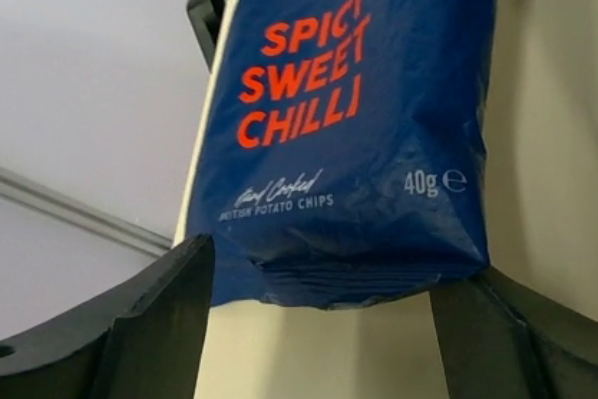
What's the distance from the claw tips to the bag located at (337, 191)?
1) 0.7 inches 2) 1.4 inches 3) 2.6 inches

2

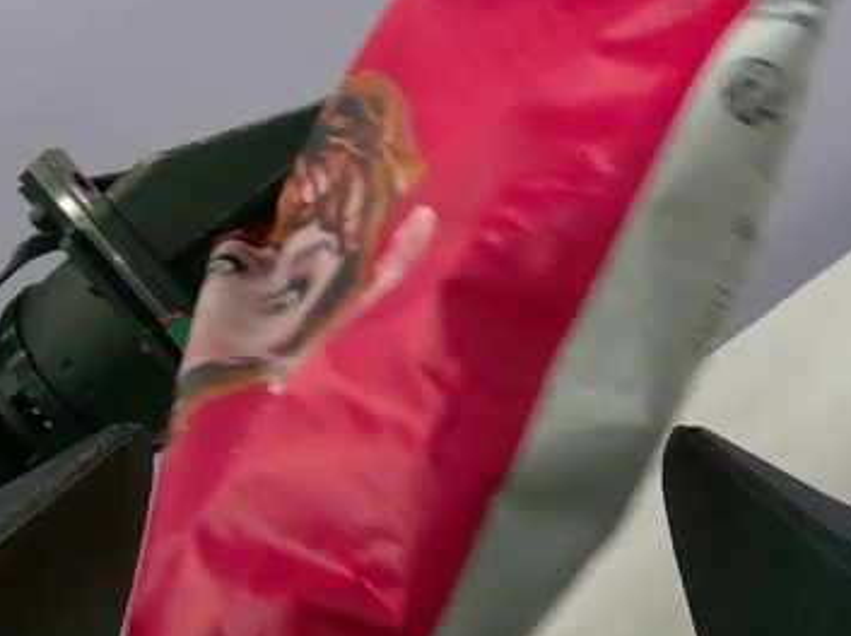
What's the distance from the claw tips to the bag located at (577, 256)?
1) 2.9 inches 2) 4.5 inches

1

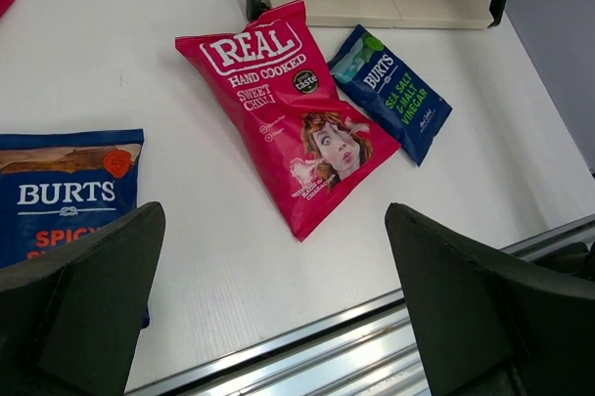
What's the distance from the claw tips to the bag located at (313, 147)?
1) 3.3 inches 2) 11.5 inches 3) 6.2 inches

2

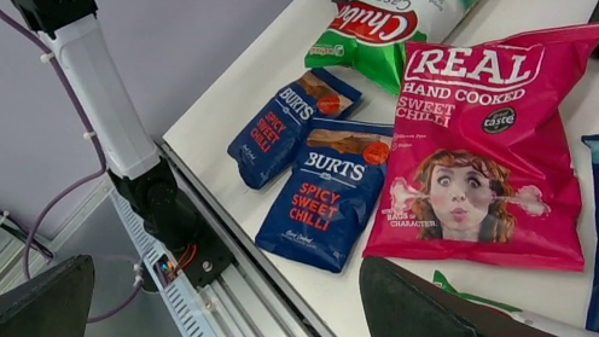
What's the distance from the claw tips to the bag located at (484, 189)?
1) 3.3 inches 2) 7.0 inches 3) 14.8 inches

3

